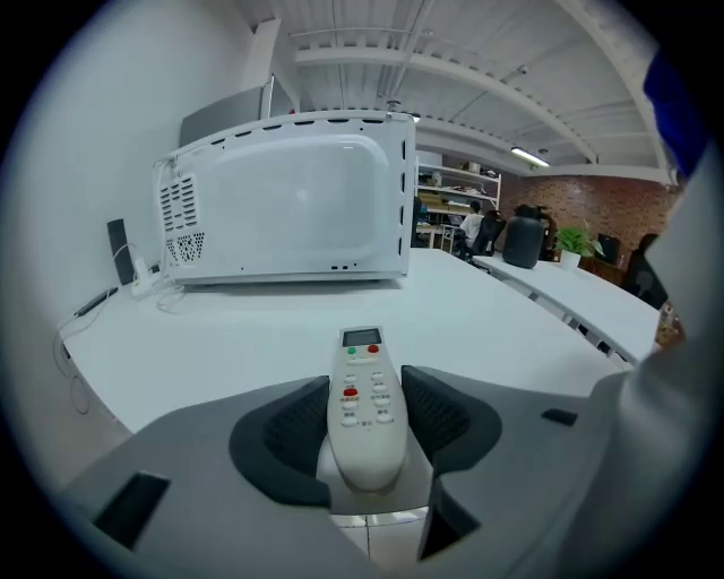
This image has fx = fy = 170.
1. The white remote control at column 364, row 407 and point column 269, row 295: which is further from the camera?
Point column 269, row 295.
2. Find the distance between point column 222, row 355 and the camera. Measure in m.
About 0.134 m.
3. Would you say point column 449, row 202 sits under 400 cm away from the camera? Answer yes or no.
Yes.
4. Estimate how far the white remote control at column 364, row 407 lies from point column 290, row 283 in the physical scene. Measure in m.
About 0.261 m.
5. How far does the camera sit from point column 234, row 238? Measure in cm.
About 20.9 cm.
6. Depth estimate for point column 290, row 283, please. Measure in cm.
About 29.2 cm.
